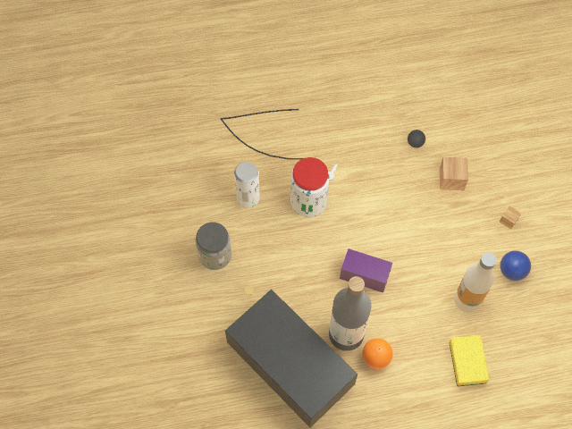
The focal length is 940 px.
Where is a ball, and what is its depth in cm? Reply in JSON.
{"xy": [515, 265], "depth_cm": 203.2}
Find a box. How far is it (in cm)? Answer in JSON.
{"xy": [290, 357], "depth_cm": 192.2}
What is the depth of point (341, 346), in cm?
199.1
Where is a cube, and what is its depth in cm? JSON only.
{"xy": [509, 217], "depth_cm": 211.5}
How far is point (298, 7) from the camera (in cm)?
239.8
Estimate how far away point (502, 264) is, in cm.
205.1
